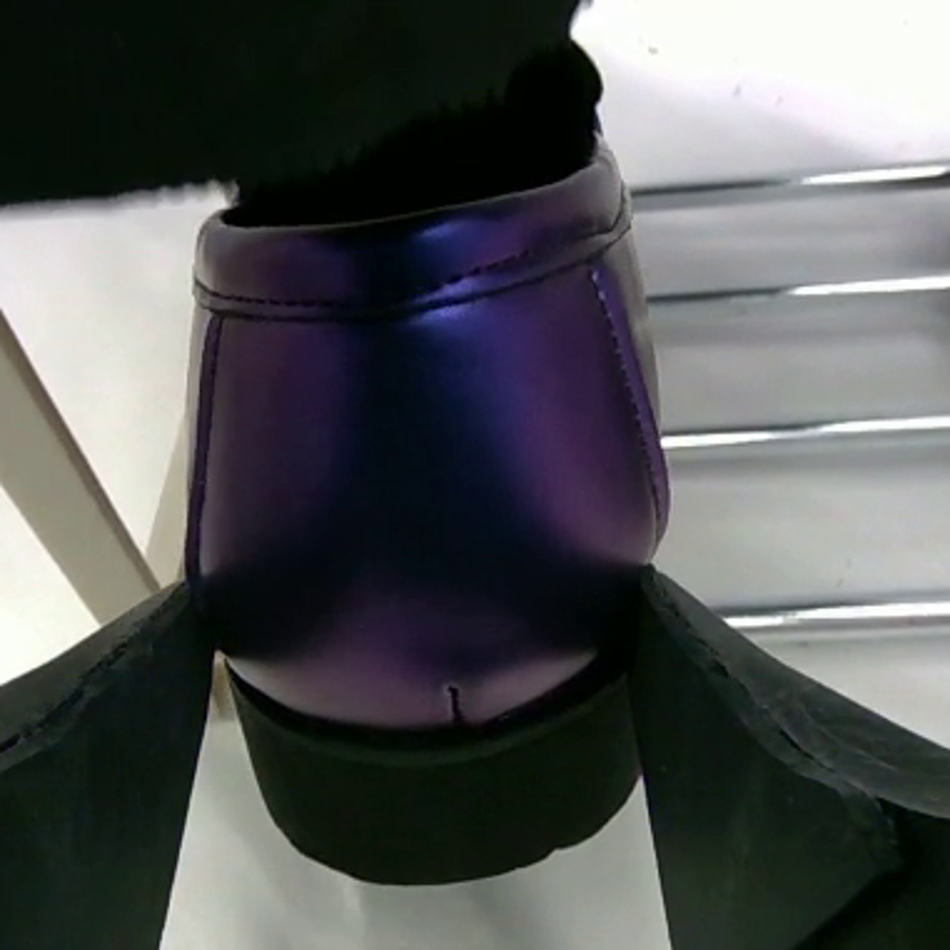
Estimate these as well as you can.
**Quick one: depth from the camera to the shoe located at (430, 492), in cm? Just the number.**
11.5

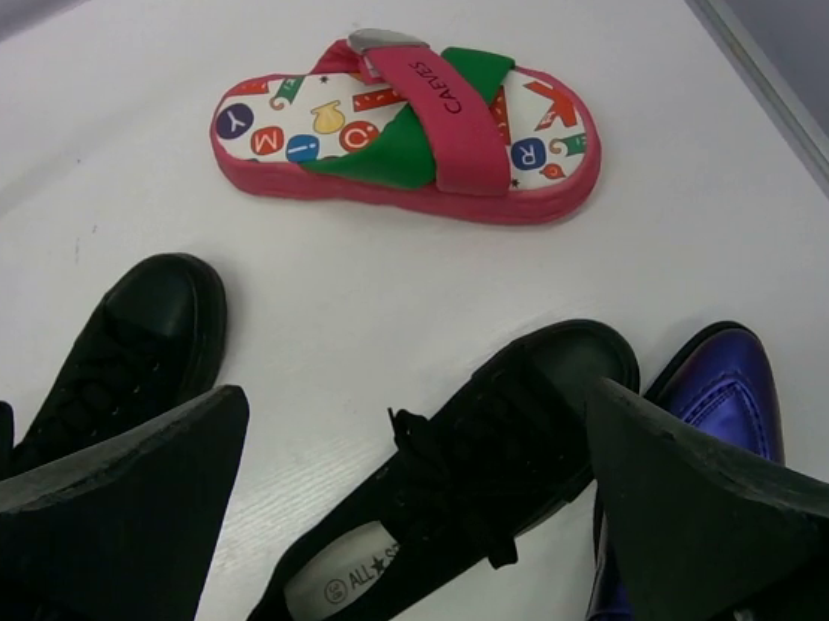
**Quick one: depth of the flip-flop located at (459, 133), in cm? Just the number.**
32.3

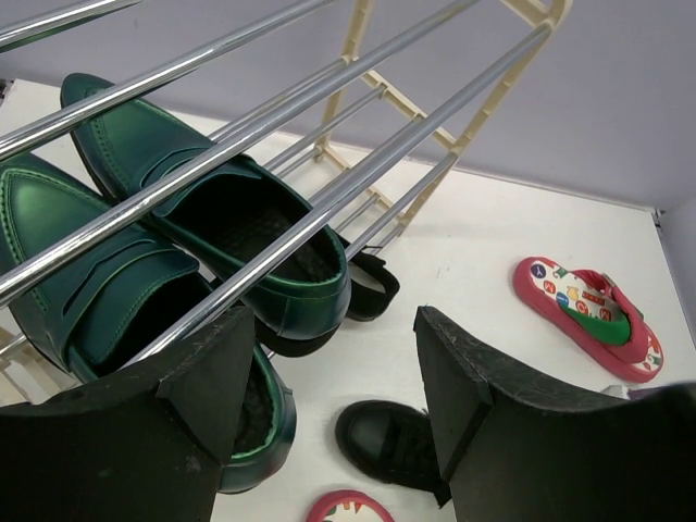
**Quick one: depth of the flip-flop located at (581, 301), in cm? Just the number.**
64.1

